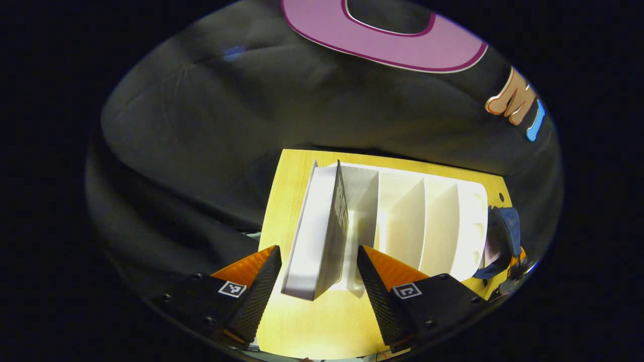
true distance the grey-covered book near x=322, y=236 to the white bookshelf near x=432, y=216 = 10 inches.
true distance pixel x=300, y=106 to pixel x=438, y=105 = 10 inches.
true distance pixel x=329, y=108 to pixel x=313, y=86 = 2 inches.
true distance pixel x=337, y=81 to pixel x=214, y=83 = 7 inches.
